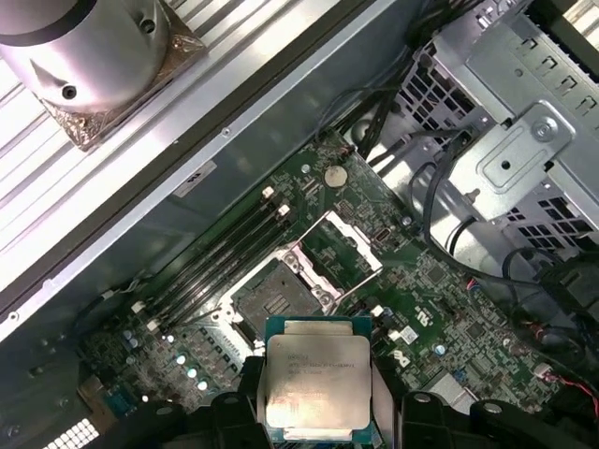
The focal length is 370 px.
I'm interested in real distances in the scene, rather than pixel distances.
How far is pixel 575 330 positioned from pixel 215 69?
0.396 m

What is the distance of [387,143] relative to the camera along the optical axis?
1.153 ft

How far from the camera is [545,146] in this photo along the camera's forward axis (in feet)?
0.815

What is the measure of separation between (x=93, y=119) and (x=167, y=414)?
0.337 m

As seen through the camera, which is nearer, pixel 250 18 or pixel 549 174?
pixel 549 174

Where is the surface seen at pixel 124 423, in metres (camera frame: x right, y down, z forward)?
(-0.047, 0.053, 0.099)

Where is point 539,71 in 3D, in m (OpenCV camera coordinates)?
(0.167, -0.108, 0.252)

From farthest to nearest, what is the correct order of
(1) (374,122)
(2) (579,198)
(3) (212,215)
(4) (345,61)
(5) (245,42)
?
(5) (245,42) → (1) (374,122) → (3) (212,215) → (2) (579,198) → (4) (345,61)

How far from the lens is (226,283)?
1.070ft

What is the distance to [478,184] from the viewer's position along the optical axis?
24.8 cm

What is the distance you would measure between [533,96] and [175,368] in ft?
1.144

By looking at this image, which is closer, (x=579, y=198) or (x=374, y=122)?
(x=579, y=198)

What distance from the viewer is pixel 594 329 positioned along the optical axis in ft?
0.838

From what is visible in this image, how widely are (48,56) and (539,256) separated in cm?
44.6

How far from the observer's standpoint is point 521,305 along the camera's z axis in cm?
31.6

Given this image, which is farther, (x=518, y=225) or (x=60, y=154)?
(x=60, y=154)

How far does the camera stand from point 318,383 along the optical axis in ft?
0.499

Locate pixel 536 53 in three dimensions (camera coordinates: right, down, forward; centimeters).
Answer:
(16.5, -12.1, 25.3)

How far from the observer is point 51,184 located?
14.17 inches

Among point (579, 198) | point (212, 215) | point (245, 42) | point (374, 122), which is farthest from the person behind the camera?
point (245, 42)

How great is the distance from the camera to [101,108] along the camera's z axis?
0.350 m

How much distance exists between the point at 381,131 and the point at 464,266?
14.4 cm

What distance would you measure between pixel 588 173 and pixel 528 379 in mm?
181
